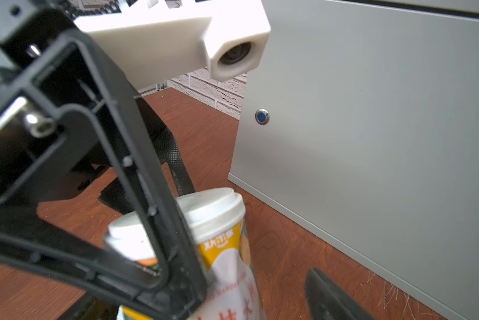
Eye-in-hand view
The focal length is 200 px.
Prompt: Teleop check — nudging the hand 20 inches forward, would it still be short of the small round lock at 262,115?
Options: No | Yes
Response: No

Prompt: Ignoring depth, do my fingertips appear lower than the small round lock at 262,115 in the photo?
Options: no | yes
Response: yes

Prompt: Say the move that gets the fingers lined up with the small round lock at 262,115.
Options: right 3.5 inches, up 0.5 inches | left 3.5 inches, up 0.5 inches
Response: right 3.5 inches, up 0.5 inches

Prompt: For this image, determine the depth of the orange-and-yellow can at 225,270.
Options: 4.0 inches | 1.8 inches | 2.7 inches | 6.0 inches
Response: 2.7 inches

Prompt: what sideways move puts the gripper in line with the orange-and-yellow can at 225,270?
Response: right 0.2 inches

